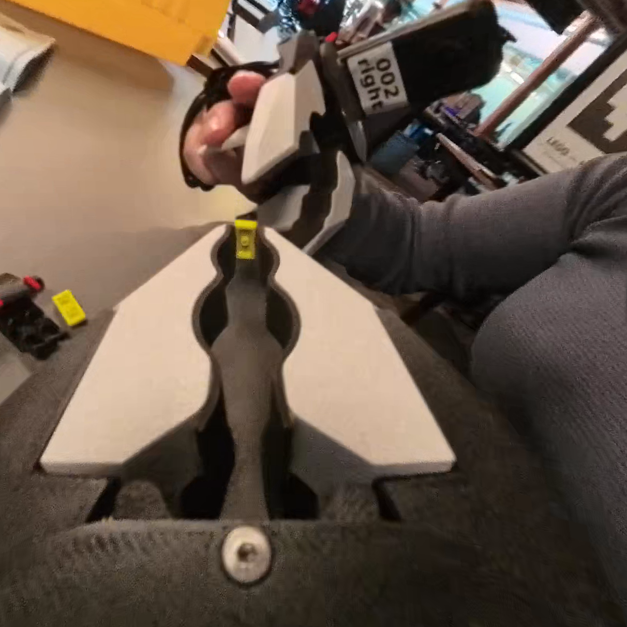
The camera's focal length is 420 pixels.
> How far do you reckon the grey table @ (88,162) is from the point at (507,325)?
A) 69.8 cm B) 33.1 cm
B) 33.1 cm
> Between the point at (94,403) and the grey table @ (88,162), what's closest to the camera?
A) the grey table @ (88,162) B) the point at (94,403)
B) the point at (94,403)
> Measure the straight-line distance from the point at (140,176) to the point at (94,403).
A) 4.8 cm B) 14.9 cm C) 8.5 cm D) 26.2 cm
D) 26.2 cm
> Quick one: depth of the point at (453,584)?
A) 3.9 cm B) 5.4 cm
B) 5.4 cm
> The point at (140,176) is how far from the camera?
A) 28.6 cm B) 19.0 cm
A) 28.6 cm
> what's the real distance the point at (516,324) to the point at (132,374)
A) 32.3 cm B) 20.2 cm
A) 32.3 cm
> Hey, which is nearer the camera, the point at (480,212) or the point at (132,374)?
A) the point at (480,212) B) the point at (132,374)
B) the point at (132,374)
